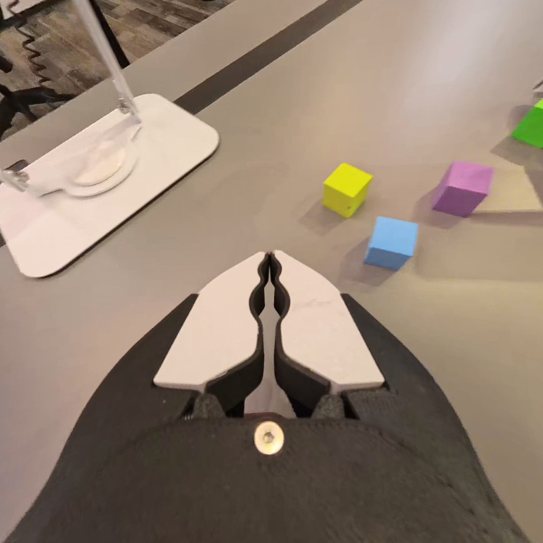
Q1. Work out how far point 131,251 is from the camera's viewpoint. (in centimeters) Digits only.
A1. 20.9

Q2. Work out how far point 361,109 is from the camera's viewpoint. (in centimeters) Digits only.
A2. 24.5

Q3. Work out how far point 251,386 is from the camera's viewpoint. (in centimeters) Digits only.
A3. 7.3

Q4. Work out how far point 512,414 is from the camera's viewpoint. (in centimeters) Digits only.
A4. 12.8

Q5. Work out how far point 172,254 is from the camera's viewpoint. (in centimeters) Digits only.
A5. 20.2

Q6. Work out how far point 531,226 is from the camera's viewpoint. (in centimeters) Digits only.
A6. 17.0

